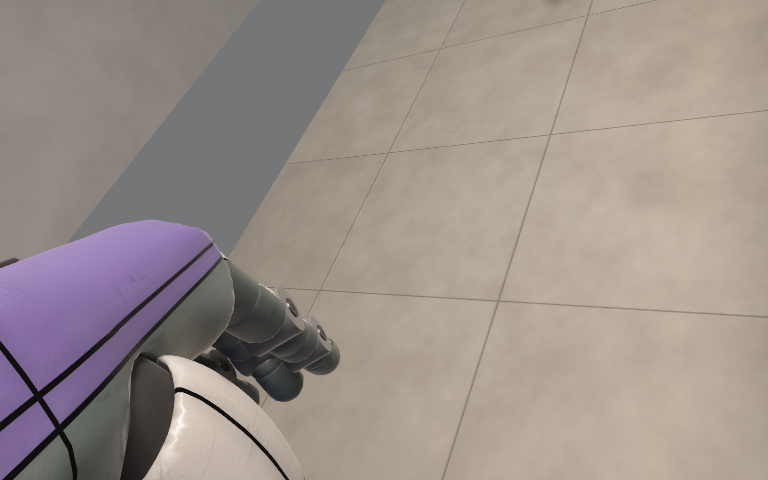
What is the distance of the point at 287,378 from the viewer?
21.1 centimetres

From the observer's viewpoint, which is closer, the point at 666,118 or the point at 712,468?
the point at 712,468

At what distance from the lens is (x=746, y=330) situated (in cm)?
116.4

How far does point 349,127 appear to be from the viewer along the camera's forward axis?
2.398 meters

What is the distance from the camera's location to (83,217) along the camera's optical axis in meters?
3.085

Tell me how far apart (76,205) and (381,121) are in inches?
69.33

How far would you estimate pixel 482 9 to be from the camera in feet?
8.175

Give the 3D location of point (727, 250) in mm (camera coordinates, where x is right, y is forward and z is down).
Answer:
(744, 1289, 23)

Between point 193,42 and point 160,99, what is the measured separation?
1.488 feet

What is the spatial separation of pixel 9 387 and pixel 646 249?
147.6 centimetres

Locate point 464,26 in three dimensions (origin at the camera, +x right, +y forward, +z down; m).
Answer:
(0.335, 2.473, -0.887)

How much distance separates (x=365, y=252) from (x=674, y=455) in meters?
1.034

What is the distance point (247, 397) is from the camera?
0.314ft

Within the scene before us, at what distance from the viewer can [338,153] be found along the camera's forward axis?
7.582ft

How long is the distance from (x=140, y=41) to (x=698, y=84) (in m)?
2.901

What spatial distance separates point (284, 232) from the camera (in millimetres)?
2144

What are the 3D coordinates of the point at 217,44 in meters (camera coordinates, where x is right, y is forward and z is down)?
(-1.059, 3.783, -1.243)

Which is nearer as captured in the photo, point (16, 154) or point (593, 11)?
point (593, 11)

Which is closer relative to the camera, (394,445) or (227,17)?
(394,445)

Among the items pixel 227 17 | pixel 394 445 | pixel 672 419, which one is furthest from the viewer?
pixel 227 17

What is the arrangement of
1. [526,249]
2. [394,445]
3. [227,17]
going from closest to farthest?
[394,445] → [526,249] → [227,17]

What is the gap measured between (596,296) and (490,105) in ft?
2.947

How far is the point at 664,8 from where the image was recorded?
191.9 cm
